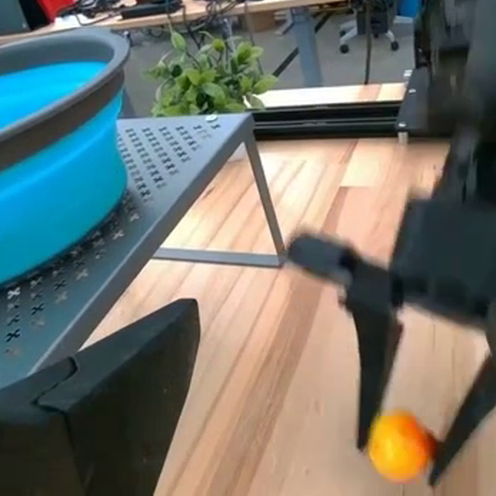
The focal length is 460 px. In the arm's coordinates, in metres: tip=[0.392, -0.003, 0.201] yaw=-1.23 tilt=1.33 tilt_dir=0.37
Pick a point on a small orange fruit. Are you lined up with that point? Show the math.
Small orange fruit: pixel (402, 443)
Spot straight below the gripper: below the picture
Offset right in the picture ≈ 0.018 m
Offset up in the picture ≈ 0.054 m
Picture right, in the arm's axes = (cos(yaw), sin(yaw)) = (cos(-1.23), sin(-1.23)) = (0.334, -0.942)
Picture up, in the arm's axes = (-sin(yaw), cos(yaw)) = (0.942, 0.334)
Move = offset right × picture right + offset up × picture up = 0.018 × (0.334, -0.942) + 0.054 × (0.942, 0.334) = (0.057, 0.001) m
Target = tip + move = (0.392, -0.003) + (0.057, 0.001) = (0.449, -0.002) m
Distance to move = √(0.057² + 0.001²) = 0.057 m
Lined up (within 0.02 m)? 0.057 ≥ 0.02, so no
